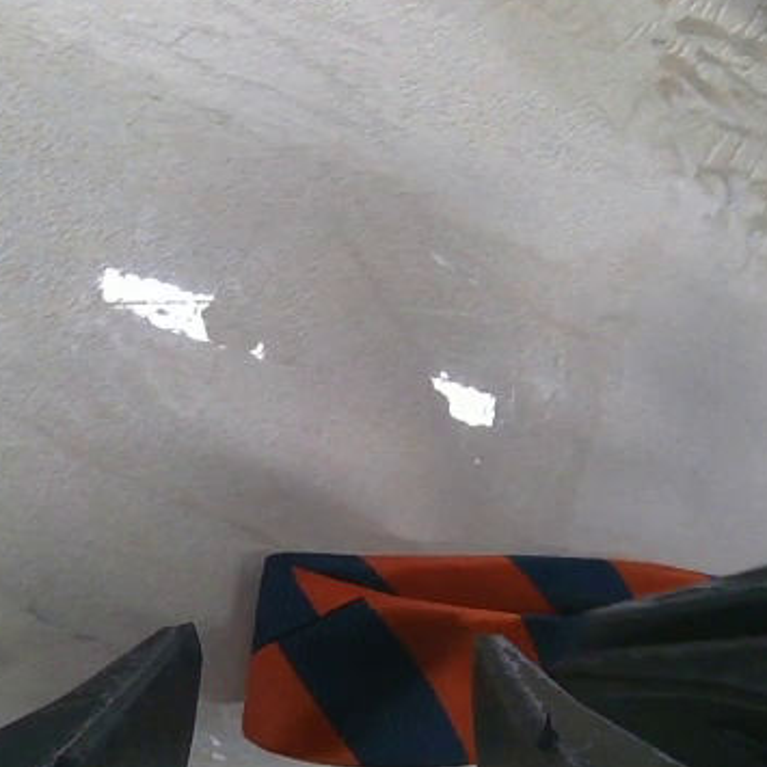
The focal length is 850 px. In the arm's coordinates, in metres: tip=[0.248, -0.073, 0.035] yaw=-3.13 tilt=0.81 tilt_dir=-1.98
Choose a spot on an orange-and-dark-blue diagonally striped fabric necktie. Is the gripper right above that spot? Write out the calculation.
Orange-and-dark-blue diagonally striped fabric necktie: pixel (361, 636)
Where the gripper would land: (315, 639)
Gap right in the image: about 0.008 m
Gap up in the image: about 0.000 m
Image right, in the arm's axes = (cos(yaw), sin(yaw)) = (cos(-3.13), sin(-3.13)) = (-1.000, -0.012)
Image up, in the arm's axes = (-sin(yaw), cos(yaw)) = (0.012, -1.000)
Move = gap right * image right + gap up * image up = 0.008 * (-1.000, -0.012) + 0.000 * (0.012, -1.000) = (-0.008, 0.000) m
Goal = tip + move = (0.248, -0.073) + (-0.008, 0.000) = (0.240, -0.073) m
Distance to move = sqrt((-0.008)^2 + 0.000^2) = 0.008 m
Lined up (within 0.02 m)? 0.008 < 0.02, so yes
